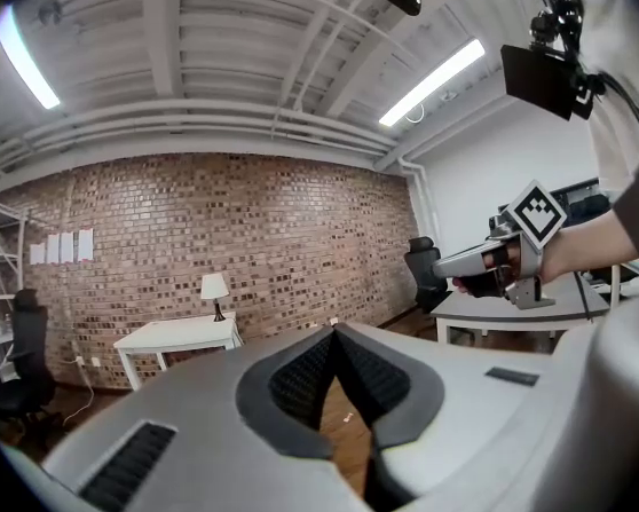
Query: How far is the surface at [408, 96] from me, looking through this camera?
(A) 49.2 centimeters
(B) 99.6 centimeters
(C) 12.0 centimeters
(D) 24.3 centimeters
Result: (B) 99.6 centimeters
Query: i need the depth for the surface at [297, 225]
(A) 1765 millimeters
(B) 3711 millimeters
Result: (A) 1765 millimeters
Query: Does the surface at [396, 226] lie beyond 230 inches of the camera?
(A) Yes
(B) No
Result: (B) No
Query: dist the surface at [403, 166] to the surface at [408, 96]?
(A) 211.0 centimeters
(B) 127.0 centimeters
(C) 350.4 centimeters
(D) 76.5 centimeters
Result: (B) 127.0 centimeters
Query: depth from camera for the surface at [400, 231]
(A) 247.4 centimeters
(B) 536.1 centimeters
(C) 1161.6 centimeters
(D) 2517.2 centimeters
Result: (A) 247.4 centimeters
